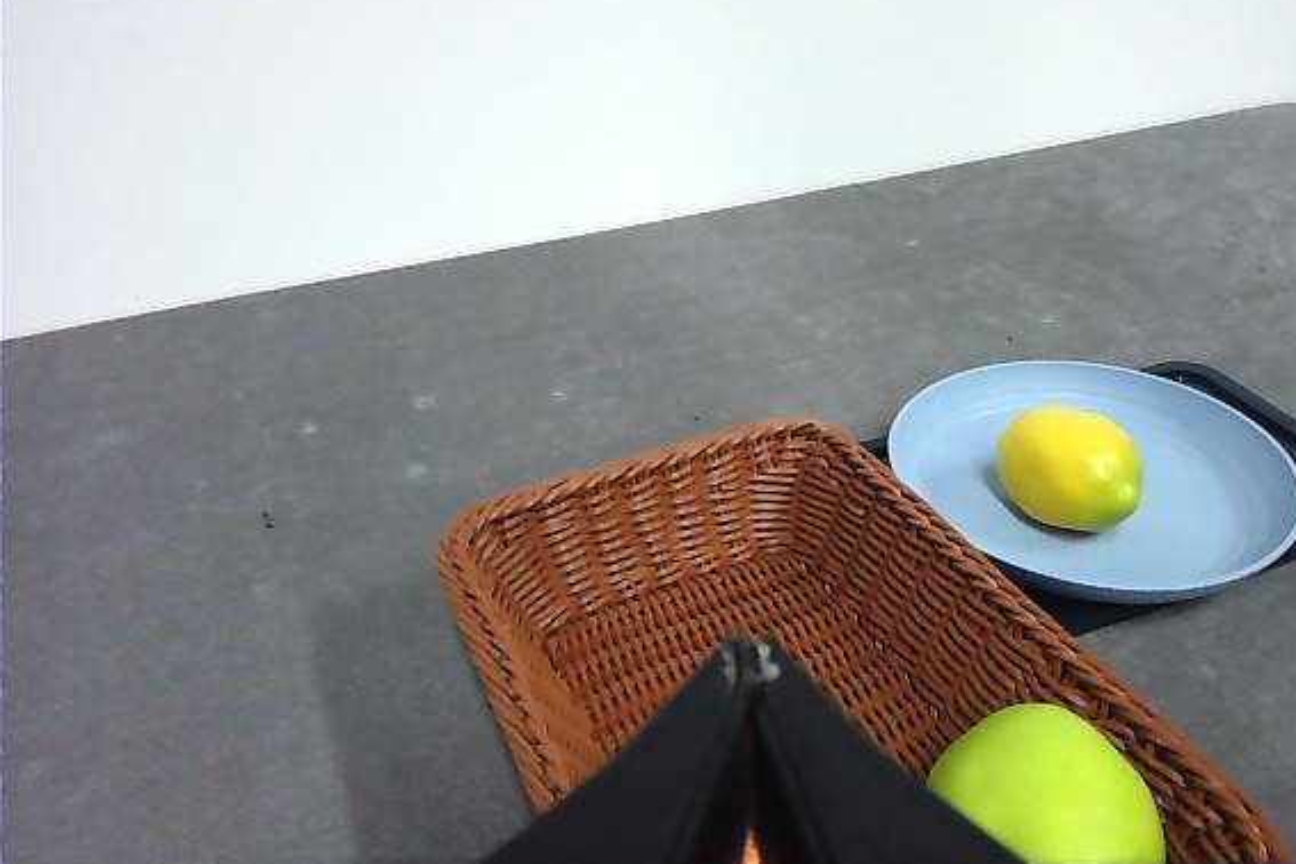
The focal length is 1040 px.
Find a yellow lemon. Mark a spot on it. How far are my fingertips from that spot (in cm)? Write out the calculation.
Where the fingertips would meet: pixel (748, 670), depth ≈ 13.3 cm
Yellow lemon: pixel (1068, 460), depth ≈ 48.5 cm
Forward = object depth − fingertip depth = 48.5 − 13.3 = 35.2 cm
Right of the fingertips ≈ 14.9 cm
Down from the fingertips ≈ -2.7 cm
Total distance = √(forward² + right² + down²) = √(35.2² + 14.9² + (-2.7)²) = 38.3 cm
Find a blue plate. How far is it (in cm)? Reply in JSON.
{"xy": [1221, 510], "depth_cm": 52.2}
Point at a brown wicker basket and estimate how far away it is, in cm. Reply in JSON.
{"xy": [597, 584], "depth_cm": 46.3}
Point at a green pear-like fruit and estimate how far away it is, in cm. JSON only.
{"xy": [1034, 773], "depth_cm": 30.3}
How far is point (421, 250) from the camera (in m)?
0.77
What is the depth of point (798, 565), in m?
0.48
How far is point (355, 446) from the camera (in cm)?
58.1
